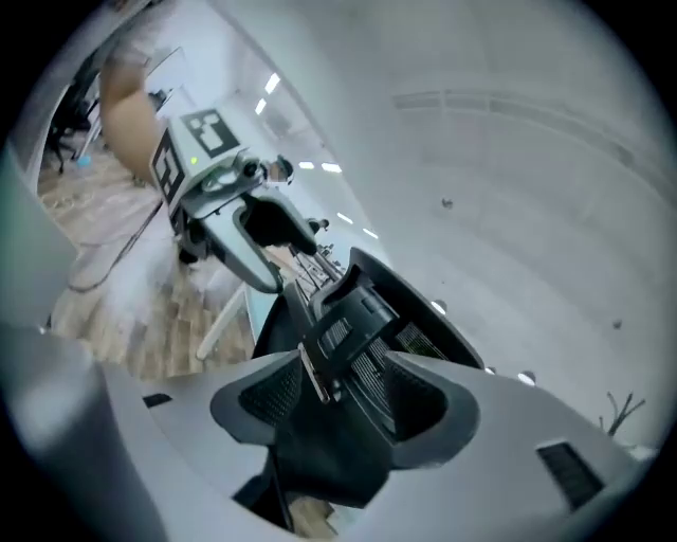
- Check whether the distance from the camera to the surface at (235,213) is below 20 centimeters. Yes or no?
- yes
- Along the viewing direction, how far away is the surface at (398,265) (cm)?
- approximately 562.6 centimeters
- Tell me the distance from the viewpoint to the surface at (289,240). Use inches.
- approximately 8.5 inches
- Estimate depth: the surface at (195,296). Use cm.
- approximately 142.2 centimeters
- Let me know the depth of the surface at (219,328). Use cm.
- approximately 98.9 centimeters
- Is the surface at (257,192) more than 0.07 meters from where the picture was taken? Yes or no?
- yes
